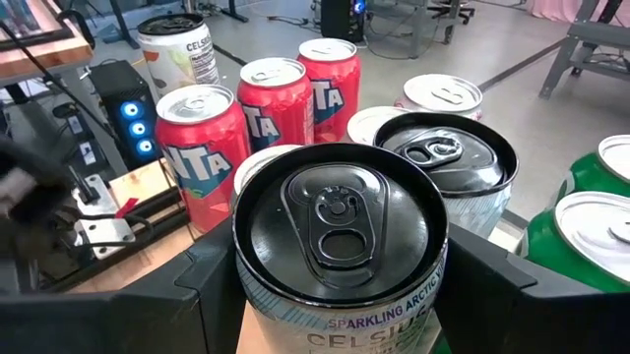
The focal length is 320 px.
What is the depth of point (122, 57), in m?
2.942
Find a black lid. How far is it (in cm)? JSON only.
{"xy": [167, 25], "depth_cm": 25.6}
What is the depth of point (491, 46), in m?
3.139
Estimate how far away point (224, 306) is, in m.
0.075
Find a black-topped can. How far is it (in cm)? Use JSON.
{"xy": [340, 225], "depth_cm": 8.1}
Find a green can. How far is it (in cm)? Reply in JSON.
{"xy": [576, 240], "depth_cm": 13.0}
